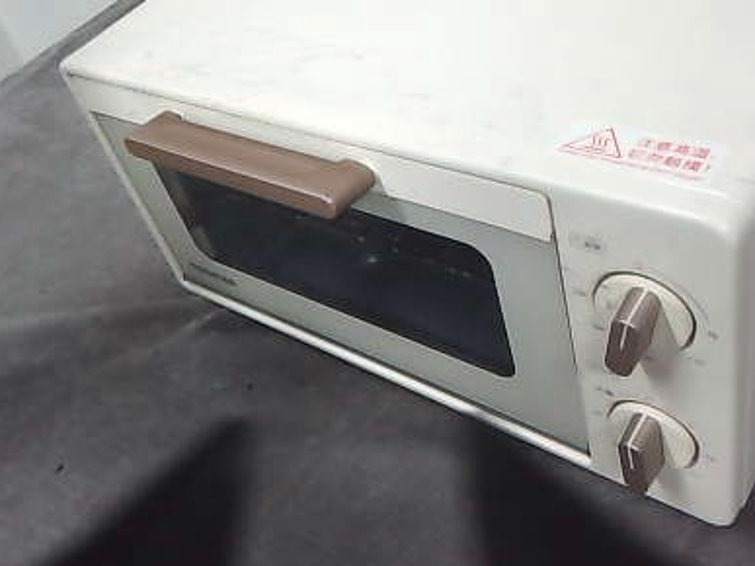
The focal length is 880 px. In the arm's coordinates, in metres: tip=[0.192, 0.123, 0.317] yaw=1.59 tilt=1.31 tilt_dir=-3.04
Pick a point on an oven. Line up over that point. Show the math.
Oven: at (531, 157)
Going straight down, the gripper lands: below the picture
Error right in the picture ~ 0.042 m
Error up in the picture ~ 0.185 m
Picture right, in the arm's axes = (cos(yaw), sin(yaw)) = (cos(1.59), sin(1.59)) = (-0.019, 1.000)
Picture up, in the arm's axes = (-sin(yaw), cos(yaw)) = (-1.000, -0.019)
Move = error right * picture right + error up * picture up = 0.042 * (-0.019, 1.000) + 0.185 * (-1.000, -0.019) = (-0.186, 0.038) m
Goal = tip + move = (0.192, 0.123) + (-0.186, 0.038) = (0.006, 0.161) m
Length of the move = sqrt((-0.186)**2 + 0.038**2) = 0.190 m
Lined up already (within 0.02 m)? 0.190 >= 0.02, so no
